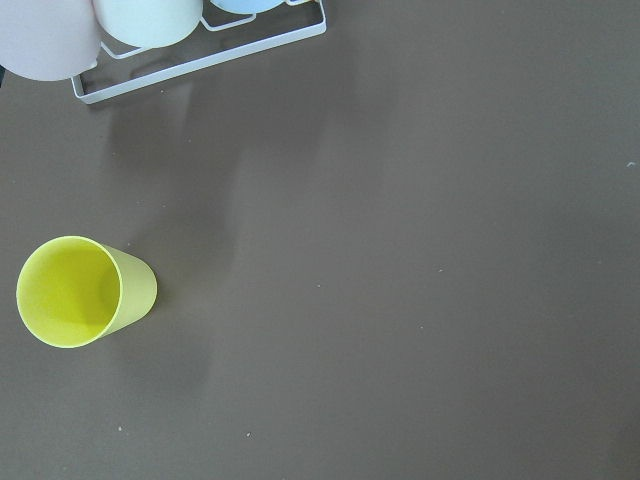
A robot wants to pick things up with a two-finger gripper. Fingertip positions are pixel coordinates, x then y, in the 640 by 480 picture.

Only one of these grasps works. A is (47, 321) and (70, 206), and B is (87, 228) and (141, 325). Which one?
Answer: B

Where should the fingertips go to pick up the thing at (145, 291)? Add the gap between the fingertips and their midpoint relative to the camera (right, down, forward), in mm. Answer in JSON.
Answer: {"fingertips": [[90, 353], [93, 230]], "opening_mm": 90, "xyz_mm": [-168, 35, 341]}

